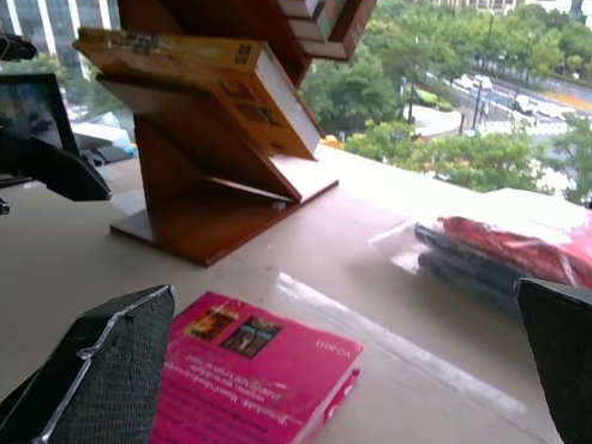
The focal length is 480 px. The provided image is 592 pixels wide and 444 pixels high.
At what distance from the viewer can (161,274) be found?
47.4 cm

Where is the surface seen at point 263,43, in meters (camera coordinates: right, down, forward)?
(-0.026, -0.145, 0.392)

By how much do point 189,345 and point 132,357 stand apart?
10.45 inches

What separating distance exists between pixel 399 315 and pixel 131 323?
35.4cm

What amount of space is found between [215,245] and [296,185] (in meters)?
0.202

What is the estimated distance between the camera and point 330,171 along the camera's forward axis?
29.45 inches

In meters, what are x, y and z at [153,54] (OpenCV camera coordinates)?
(-0.128, -0.150, 0.433)

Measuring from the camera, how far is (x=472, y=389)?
0.326 metres

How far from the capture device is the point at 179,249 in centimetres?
50.0

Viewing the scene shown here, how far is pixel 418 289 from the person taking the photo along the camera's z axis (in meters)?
0.443

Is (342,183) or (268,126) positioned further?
(342,183)

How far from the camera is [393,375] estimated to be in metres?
0.341

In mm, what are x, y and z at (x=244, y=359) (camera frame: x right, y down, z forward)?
(-35, 94, 317)

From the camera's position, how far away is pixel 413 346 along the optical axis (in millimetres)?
369

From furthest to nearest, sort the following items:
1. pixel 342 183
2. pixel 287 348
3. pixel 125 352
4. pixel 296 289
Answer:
pixel 342 183
pixel 296 289
pixel 287 348
pixel 125 352

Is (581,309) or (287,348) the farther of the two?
(287,348)

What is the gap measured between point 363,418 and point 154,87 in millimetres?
355

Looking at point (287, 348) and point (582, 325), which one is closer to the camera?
point (582, 325)

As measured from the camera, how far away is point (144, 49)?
43.6 cm

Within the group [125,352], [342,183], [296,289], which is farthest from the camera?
[342,183]

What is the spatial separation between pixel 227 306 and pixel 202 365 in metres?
0.069

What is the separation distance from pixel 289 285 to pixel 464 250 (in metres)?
0.164

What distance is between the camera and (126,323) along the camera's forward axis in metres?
0.079
